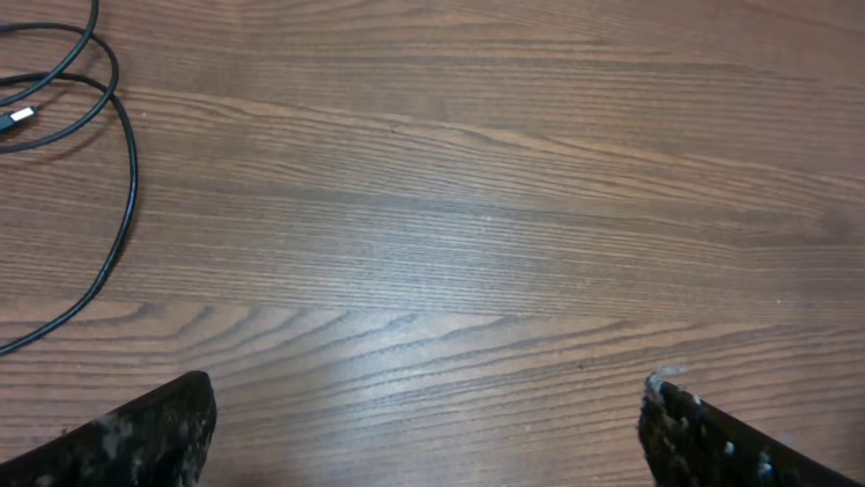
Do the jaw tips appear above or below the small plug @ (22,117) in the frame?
below

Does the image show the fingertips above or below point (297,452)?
above

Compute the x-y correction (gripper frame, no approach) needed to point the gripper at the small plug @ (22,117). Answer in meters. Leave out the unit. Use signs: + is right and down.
-0.274, -0.021

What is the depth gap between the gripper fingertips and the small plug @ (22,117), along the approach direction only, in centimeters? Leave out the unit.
22.7

